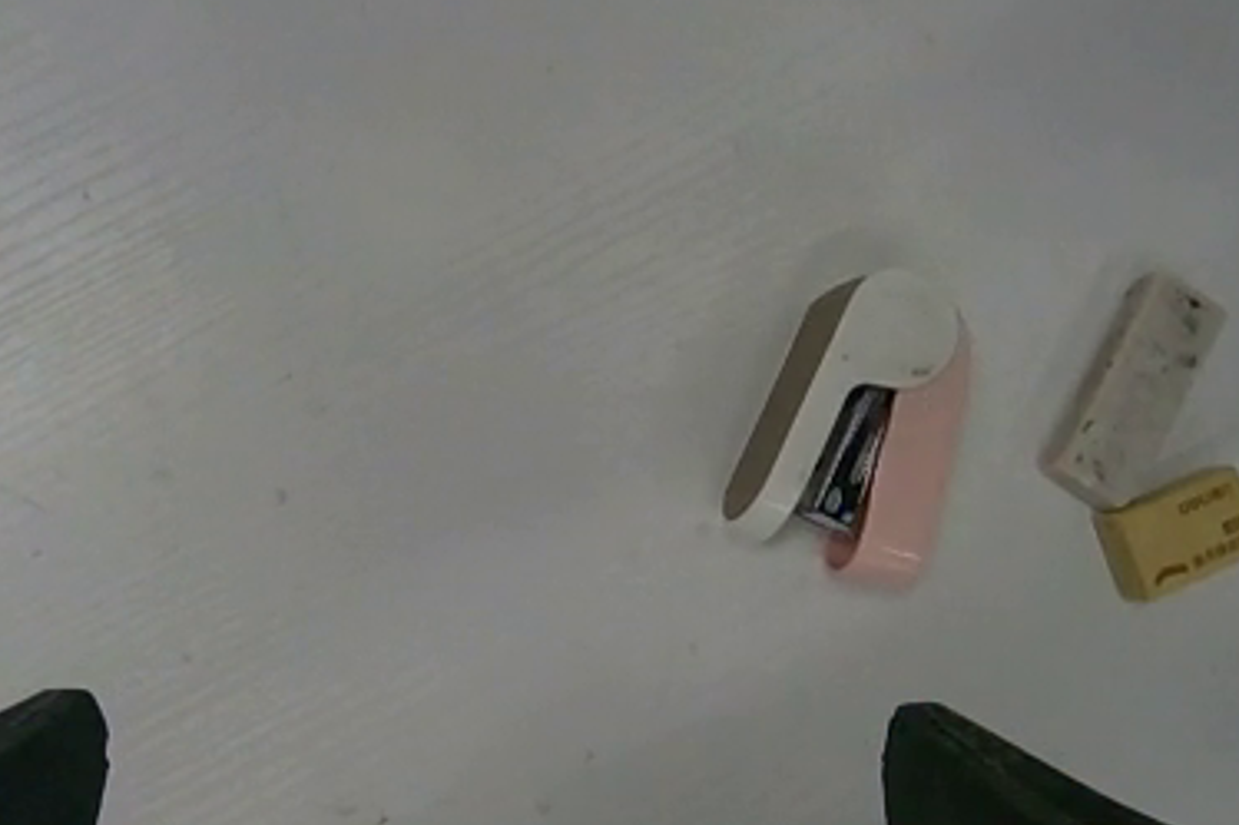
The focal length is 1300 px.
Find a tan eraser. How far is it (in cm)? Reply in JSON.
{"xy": [1177, 531], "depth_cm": 29.8}
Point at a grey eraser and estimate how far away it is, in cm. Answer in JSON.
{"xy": [1134, 385], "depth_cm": 29.7}
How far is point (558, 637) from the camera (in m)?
0.286
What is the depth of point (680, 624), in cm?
29.1
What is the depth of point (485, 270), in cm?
28.2
